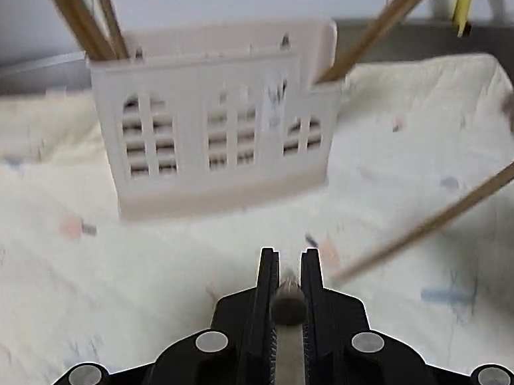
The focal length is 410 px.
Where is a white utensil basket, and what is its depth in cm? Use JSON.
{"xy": [214, 120], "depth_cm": 29.0}
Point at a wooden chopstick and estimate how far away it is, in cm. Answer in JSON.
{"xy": [118, 41], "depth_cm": 23.5}
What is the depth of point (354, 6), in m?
0.45
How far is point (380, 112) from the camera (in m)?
0.48
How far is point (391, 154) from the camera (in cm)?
43.1
